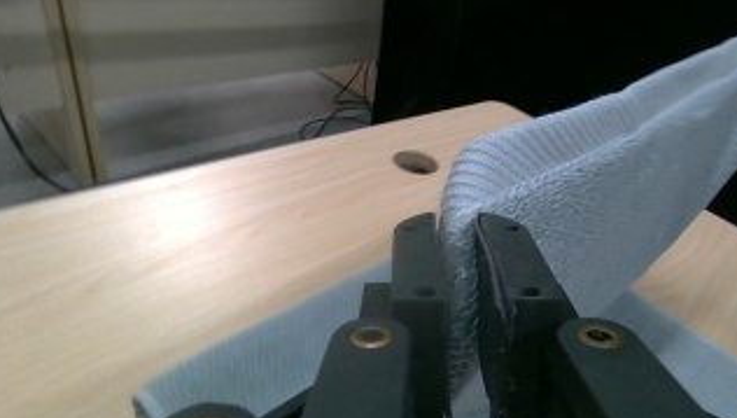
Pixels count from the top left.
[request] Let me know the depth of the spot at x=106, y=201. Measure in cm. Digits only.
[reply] 41.9
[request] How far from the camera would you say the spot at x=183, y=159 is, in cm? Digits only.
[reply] 171.6
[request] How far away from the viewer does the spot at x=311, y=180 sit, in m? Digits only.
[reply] 0.487
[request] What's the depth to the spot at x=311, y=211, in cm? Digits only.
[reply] 44.7
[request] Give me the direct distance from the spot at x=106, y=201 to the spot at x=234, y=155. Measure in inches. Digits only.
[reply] 55.6
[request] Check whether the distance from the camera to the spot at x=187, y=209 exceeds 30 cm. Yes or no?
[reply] yes
